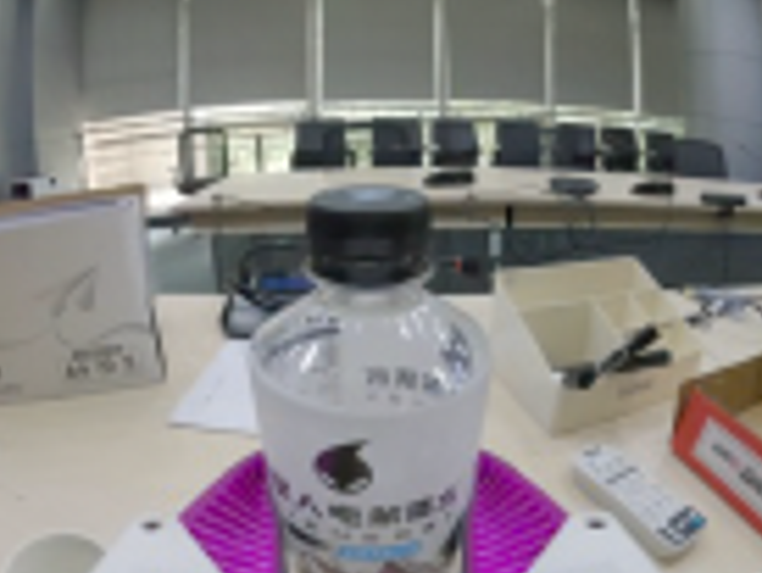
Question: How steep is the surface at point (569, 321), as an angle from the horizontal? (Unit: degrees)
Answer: 89 deg.

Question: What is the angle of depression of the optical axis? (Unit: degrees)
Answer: 20 deg.

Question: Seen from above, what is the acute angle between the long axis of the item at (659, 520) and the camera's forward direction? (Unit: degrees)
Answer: 25 deg.

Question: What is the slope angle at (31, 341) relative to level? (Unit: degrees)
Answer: 89 deg.

